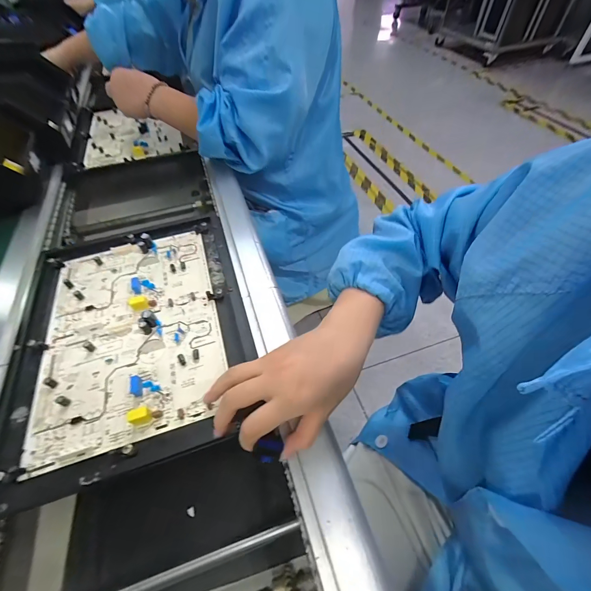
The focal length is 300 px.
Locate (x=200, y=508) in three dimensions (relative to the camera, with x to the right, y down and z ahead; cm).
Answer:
(-10.5, 23.6, 33.5)

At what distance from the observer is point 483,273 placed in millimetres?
208

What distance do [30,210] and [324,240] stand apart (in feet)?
1.981

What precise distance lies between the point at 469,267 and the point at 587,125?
220.0cm

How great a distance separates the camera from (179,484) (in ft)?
1.136

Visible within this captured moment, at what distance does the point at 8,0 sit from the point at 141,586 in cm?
146.5

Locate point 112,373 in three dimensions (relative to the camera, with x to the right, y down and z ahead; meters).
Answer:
(-0.198, 0.084, 0.328)

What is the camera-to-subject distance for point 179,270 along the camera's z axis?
41.7 cm

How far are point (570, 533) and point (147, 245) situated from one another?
1.640ft

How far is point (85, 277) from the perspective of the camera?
41.6 centimetres

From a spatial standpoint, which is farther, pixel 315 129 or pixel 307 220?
pixel 307 220

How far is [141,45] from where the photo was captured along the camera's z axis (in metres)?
0.729

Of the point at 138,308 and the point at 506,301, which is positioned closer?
the point at 506,301

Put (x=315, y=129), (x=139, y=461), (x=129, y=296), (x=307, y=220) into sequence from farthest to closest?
(x=307, y=220)
(x=315, y=129)
(x=129, y=296)
(x=139, y=461)

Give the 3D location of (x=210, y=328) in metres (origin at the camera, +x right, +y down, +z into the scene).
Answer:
(-0.101, 0.039, 0.359)

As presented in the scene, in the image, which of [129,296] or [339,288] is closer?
[339,288]

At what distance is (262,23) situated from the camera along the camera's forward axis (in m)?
0.428

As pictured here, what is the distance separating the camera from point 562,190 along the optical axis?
0.185m

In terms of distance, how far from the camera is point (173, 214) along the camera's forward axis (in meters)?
0.618

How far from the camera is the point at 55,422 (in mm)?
298

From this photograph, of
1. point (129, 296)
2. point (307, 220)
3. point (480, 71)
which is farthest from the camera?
point (480, 71)

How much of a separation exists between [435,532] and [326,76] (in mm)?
674

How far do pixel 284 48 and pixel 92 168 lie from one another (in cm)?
42.1
